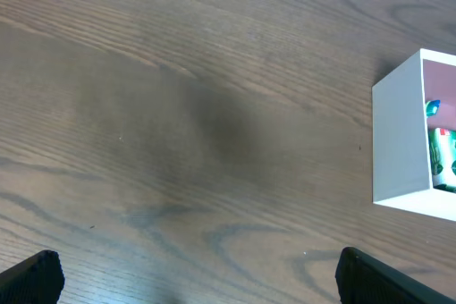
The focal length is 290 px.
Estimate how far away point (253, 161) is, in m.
0.395
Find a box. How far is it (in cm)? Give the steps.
Position in the image: (435, 75)
Edge pixels: (424, 49), (424, 214)
Span in pixels = 214 − 49 = 165 px
Actual span ≈ 21.4 cm
Depth = focal length × actual span ÷ span in pixels = 290 × 21.4 ÷ 165 = 37.6 cm
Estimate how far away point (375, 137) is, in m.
0.417
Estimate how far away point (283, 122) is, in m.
0.418
